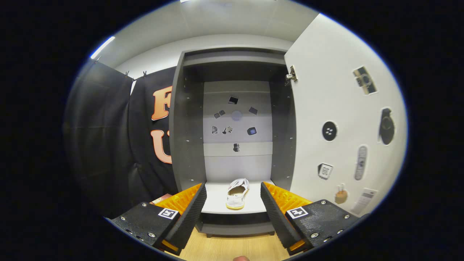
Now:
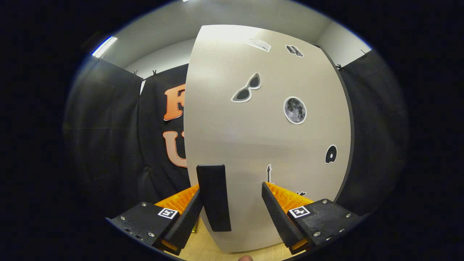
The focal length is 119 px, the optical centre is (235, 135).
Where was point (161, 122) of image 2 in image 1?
[149, 121]
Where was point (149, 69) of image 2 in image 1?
[138, 69]
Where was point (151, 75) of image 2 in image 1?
[141, 76]
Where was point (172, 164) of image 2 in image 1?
[158, 160]
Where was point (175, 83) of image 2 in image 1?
[163, 85]
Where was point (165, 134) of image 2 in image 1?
[153, 133]
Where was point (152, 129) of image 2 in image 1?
[141, 128]
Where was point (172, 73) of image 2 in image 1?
[160, 75]
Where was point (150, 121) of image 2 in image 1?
[139, 121]
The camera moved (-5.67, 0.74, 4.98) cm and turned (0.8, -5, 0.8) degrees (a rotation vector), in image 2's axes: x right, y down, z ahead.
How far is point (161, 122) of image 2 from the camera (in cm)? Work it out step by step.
Same point in image 1: (149, 121)
Lens distortion: too large to triangulate
Depth: about 72.6 cm
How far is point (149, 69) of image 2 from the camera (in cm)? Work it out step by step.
Same point in image 1: (138, 69)
Lens distortion: too large to triangulate
Depth: about 79.6 cm
